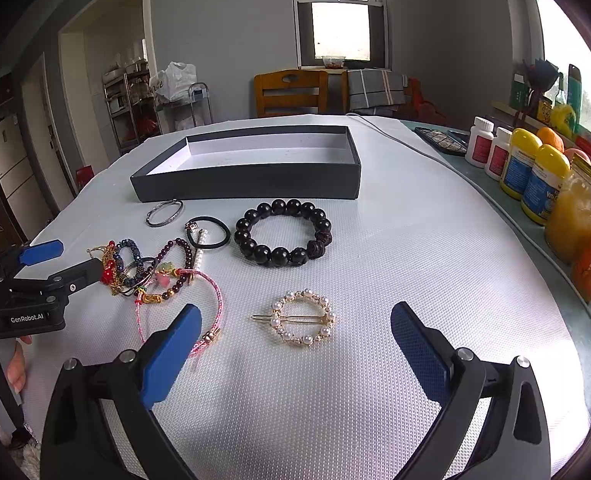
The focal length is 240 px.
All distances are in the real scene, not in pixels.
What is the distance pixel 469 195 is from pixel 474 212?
43 mm

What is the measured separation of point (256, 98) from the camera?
1.144 metres

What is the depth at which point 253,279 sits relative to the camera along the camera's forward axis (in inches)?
6.72

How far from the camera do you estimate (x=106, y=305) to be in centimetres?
15.0

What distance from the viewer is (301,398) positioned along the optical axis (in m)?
0.104

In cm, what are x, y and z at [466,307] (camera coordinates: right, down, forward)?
(12.5, 4.9, 13.4)

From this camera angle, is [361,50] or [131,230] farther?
[361,50]

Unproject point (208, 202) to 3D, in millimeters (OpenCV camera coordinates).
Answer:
(-101, -45, 262)

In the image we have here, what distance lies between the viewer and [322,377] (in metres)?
0.113

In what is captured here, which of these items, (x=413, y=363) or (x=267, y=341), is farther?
(x=267, y=341)

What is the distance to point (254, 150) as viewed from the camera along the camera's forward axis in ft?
1.230

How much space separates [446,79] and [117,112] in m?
2.820

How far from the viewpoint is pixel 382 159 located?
33.3 centimetres

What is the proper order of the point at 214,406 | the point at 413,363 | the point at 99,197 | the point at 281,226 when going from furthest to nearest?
the point at 99,197
the point at 281,226
the point at 214,406
the point at 413,363

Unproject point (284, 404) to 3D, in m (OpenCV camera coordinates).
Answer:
(-0.006, 0.086, 0.102)

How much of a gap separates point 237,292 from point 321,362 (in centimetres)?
7.6

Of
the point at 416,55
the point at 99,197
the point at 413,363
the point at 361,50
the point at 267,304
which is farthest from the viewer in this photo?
the point at 361,50

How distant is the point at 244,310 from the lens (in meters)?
0.150

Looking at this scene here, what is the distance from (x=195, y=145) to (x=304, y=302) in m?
0.373

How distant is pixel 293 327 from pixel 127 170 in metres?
0.507

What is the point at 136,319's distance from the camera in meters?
0.138

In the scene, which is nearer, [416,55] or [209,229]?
[209,229]

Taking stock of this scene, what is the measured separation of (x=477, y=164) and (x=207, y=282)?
46.6 centimetres
